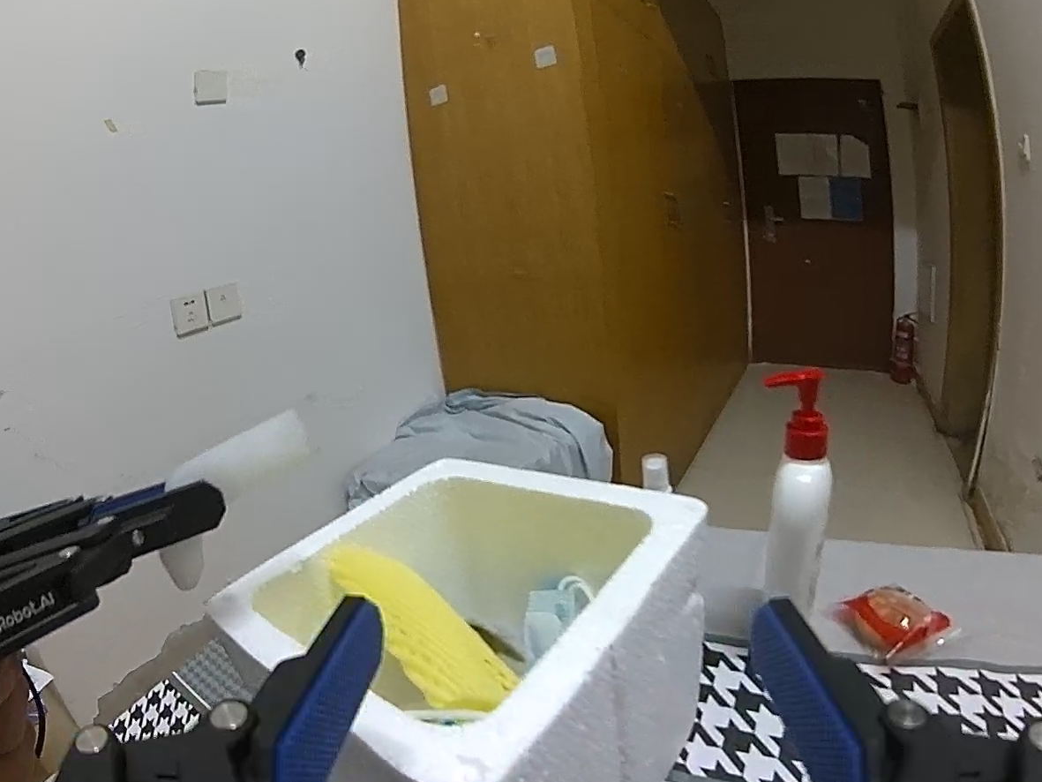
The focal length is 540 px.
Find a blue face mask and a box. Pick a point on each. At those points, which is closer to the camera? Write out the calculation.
Blue face mask: at (557, 605), depth: about 28.2 cm
Box: at (565, 748), depth: about 15.0 cm
Depths: 15.0 < 28.2
Answer: box
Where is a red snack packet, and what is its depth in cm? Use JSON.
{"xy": [891, 616], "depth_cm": 33.3}
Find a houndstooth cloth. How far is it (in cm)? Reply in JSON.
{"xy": [963, 703], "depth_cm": 26.5}
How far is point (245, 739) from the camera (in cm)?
6.8
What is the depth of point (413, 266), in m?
1.535
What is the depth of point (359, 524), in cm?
27.0
